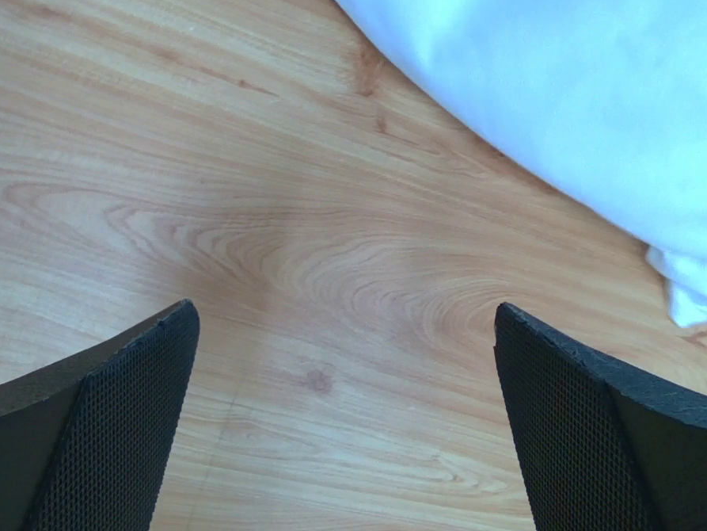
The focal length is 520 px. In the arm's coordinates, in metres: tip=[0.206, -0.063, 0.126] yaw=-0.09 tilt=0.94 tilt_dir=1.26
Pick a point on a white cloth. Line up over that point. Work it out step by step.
White cloth: pixel (518, 36)
Spot straight below the gripper: (280, 295)
Error right in the picture ≈ 0.102 m
Error up in the picture ≈ 0.124 m
Picture right, in the arm's axes = (cos(yaw), sin(yaw)) = (cos(-0.09), sin(-0.09)) = (0.996, -0.090)
Picture up, in the arm's axes = (-sin(yaw), cos(yaw)) = (0.090, 0.996)
Move = error right × picture right + error up × picture up = 0.102 × (0.996, -0.090) + 0.124 × (0.090, 0.996) = (0.113, 0.114) m
Target = tip + move = (0.206, -0.063) + (0.113, 0.114) = (0.319, 0.051) m
Distance to move = √(0.113² + 0.114²) = 0.161 m
Lined up to begin with (within 0.02 m)? 0.161 ≥ 0.02, so no
